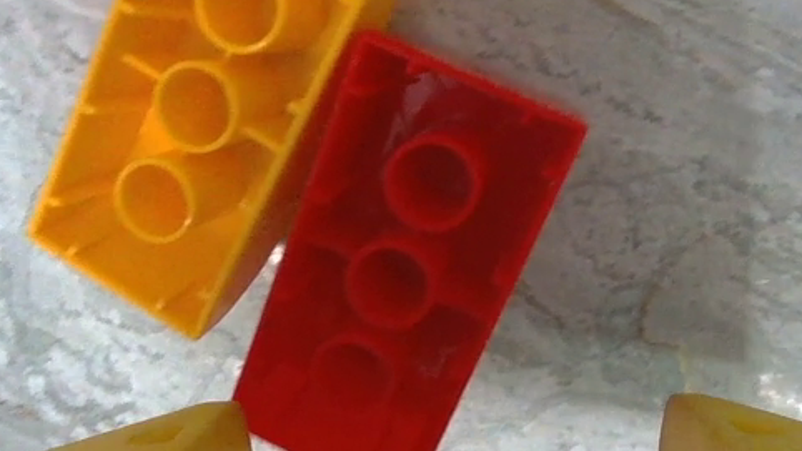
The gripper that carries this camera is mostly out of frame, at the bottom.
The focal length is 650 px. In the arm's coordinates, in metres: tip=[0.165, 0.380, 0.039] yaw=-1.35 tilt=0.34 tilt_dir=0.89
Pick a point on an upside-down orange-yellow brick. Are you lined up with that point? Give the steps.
Upside-down orange-yellow brick: at (207, 87)
Where the gripper would land: (462, 417)
Offset right in the image ≈ -0.037 m
Offset up in the image ≈ 0.049 m
Image right, in the arm's axes = (cos(yaw), sin(yaw)) = (cos(-1.35), sin(-1.35)) = (0.219, -0.976)
Image up, in the arm's axes = (-sin(yaw), cos(yaw)) = (0.976, 0.219)
Move = offset right * image right + offset up * image up = -0.037 * (0.219, -0.976) + 0.049 * (0.976, 0.219) = (0.040, 0.047) m
New position = tip + move = (0.165, 0.380) + (0.040, 0.047) = (0.205, 0.427) m
Distance to move = sqrt(0.040^2 + 0.047^2) = 0.062 m
Lined up (within 0.02 m)? 0.062 >= 0.02, so no
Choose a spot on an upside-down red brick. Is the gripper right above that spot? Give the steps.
Upside-down red brick: at (406, 258)
Where the gripper would land: (462, 417)
Offset right in the image ≈ -0.009 m
Offset up in the image ≈ 0.024 m
Image right, in the arm's axes = (cos(yaw), sin(yaw)) = (cos(-1.35), sin(-1.35)) = (0.219, -0.976)
Image up, in the arm's axes = (-sin(yaw), cos(yaw)) = (0.976, 0.219)
Move = offset right * image right + offset up * image up = -0.009 * (0.219, -0.976) + 0.024 * (0.976, 0.219) = (0.021, 0.014) m
New position = tip + move = (0.165, 0.380) + (0.021, 0.014) = (0.186, 0.394) m
Distance to move = sqrt(0.021^2 + 0.014^2) = 0.025 m
Lined up (within 0.02 m)? 0.025 >= 0.02, so no
